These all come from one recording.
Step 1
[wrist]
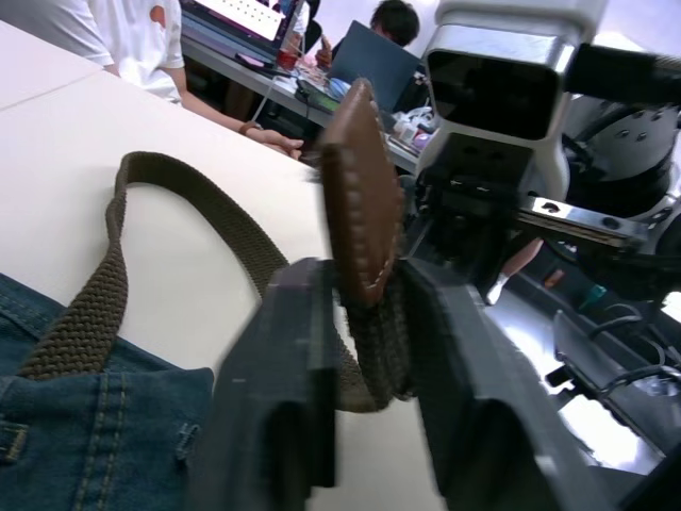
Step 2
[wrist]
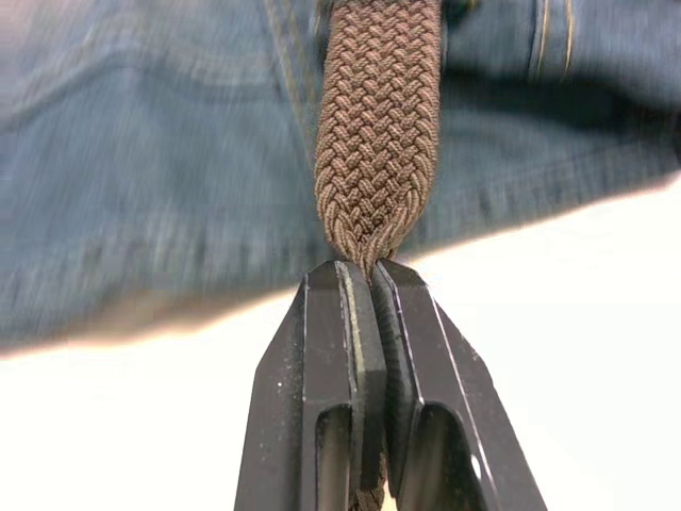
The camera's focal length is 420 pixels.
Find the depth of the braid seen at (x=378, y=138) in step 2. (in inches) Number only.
3.8
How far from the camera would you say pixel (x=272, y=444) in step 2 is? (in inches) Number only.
2.1
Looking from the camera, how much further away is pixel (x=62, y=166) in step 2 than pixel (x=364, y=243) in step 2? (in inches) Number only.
1.9
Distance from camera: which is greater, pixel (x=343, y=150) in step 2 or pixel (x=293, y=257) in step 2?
pixel (x=293, y=257) in step 2
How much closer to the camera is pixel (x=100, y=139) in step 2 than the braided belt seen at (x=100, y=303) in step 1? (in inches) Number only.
3.7
